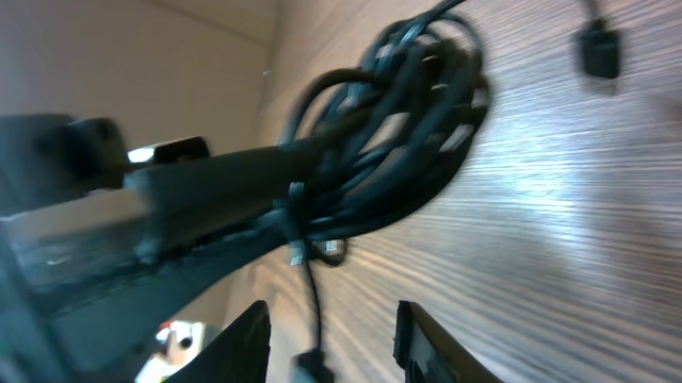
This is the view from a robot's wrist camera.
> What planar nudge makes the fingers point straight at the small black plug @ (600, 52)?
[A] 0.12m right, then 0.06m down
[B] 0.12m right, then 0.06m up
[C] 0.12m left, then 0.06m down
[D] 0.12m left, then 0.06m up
[B]
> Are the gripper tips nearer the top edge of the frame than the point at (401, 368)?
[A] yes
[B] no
[A]
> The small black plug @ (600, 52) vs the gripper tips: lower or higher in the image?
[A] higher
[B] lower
[A]
